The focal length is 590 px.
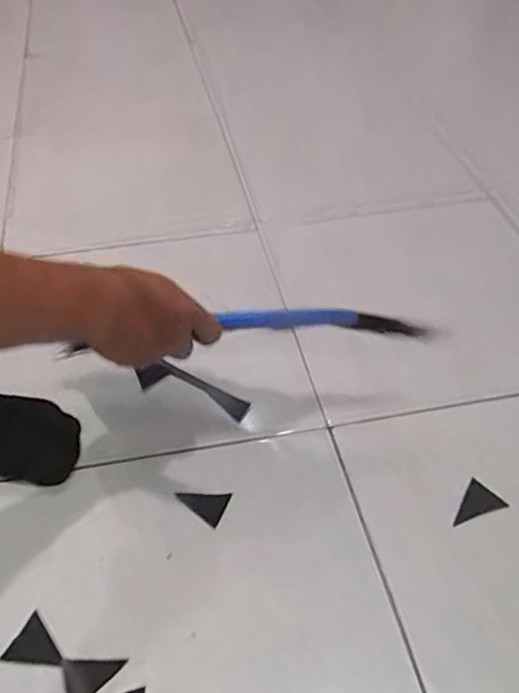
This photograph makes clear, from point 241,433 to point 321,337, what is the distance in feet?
0.531

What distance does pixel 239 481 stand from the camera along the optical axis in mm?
619

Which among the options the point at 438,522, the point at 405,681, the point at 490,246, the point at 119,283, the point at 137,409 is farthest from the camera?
the point at 490,246

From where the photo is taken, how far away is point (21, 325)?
37.4 cm

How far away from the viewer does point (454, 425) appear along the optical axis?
2.213ft

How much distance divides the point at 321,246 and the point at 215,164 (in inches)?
10.07

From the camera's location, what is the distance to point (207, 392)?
27.97 inches

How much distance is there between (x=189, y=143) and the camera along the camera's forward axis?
3.898 feet

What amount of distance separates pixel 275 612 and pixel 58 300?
346mm

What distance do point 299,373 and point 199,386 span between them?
0.410 ft

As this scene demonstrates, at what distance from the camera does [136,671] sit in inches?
19.07

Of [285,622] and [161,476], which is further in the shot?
[161,476]

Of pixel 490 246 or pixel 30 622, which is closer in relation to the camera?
pixel 30 622

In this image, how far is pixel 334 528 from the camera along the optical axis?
1.937 feet

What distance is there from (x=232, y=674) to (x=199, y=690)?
0.032 metres

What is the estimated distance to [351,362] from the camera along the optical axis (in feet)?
2.341

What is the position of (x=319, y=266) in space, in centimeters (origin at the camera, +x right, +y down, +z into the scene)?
(10.5, -13.8, 104.4)

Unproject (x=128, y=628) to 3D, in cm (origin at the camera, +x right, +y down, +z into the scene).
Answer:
(-11.8, 25.4, 50.9)

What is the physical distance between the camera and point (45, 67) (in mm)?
1384

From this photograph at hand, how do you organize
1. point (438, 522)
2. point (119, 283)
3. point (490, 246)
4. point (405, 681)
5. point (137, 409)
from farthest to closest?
point (490, 246)
point (137, 409)
point (438, 522)
point (405, 681)
point (119, 283)

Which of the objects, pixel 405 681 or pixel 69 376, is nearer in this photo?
pixel 405 681

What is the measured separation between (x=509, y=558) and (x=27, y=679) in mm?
454

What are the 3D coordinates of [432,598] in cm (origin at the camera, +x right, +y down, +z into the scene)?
(16.1, 23.6, 53.9)
